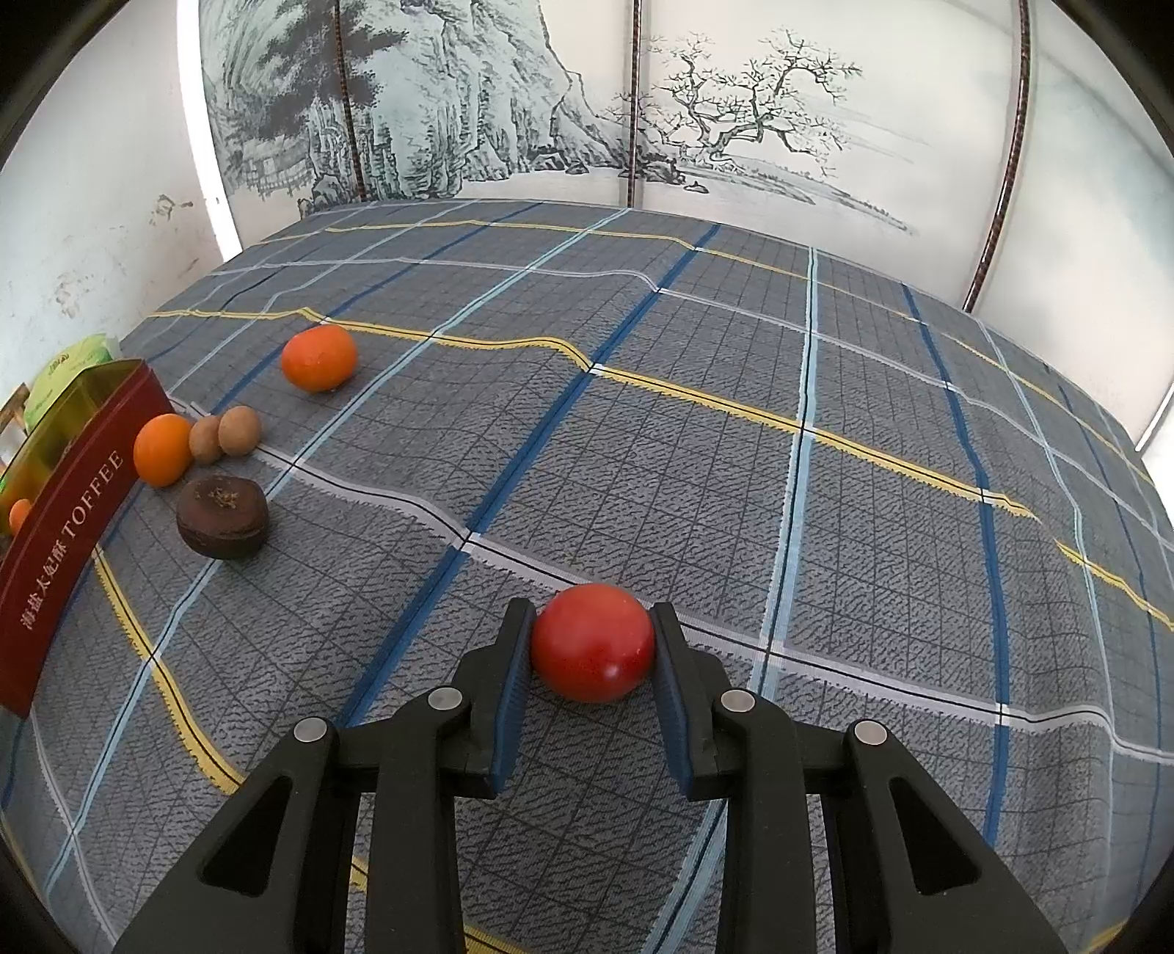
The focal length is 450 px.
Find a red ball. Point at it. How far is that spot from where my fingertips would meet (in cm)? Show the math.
Where the fingertips would meet: pixel (590, 620), depth: about 12.9 cm
Red ball: pixel (593, 643), depth: about 9.9 cm
Forward = object depth - fingertip depth = 9.9 - 12.9 = -3.0 cm
Right of the fingertips: about 0.0 cm
Down from the fingertips: about -0.3 cm
Distance = sqrt(forward^2 + right^2 + down^2) = sqrt((-3.0)^2 + 0.0^2 + (-0.3)^2) = 3.0 cm
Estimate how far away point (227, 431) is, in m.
0.16
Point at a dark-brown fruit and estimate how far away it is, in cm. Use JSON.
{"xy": [221, 514], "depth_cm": 12.7}
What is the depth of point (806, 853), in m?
0.04
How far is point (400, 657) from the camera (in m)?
0.12
